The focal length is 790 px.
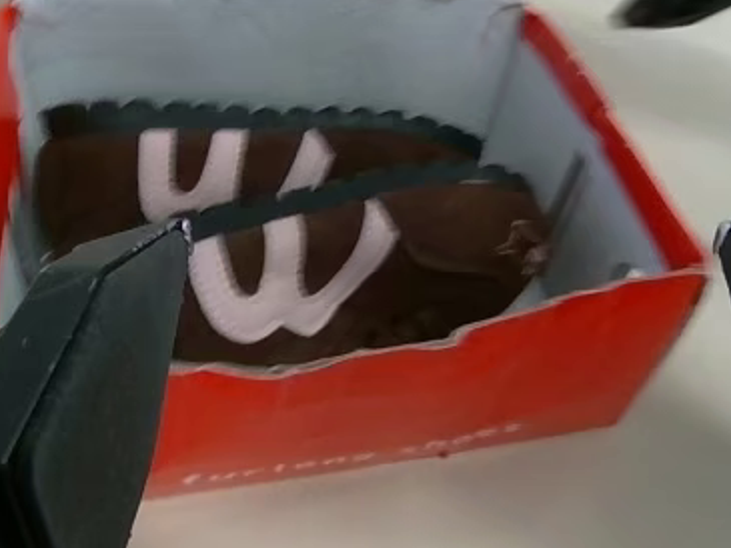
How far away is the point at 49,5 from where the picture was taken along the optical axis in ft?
0.86

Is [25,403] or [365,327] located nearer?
[25,403]

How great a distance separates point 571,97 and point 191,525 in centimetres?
18.7

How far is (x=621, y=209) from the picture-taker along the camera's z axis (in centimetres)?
24.9

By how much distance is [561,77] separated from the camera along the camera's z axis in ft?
0.91

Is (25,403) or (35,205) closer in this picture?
(25,403)

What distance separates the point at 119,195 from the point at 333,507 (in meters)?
0.12

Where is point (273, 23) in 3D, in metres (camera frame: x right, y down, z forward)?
(-0.034, -0.092, 0.282)

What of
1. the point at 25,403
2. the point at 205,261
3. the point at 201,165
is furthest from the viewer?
the point at 201,165

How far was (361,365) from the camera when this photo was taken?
0.20 m

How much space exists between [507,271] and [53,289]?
0.630ft

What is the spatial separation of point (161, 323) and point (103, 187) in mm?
181

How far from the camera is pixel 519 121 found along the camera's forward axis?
302mm

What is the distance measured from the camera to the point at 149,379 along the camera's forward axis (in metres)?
0.09

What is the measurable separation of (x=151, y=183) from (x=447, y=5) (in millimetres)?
125

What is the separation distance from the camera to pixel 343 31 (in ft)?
0.95

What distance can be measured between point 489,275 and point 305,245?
0.205 ft

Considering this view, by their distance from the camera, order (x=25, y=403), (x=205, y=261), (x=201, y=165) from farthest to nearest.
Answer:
(x=201, y=165) > (x=205, y=261) > (x=25, y=403)

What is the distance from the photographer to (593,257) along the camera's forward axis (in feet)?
0.86

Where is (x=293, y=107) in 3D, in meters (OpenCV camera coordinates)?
(-0.028, -0.066, 0.306)

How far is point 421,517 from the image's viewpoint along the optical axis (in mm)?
254

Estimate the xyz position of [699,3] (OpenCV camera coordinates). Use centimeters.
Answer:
(13.8, -11.2, 31.2)

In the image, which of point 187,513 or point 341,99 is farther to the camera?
point 341,99
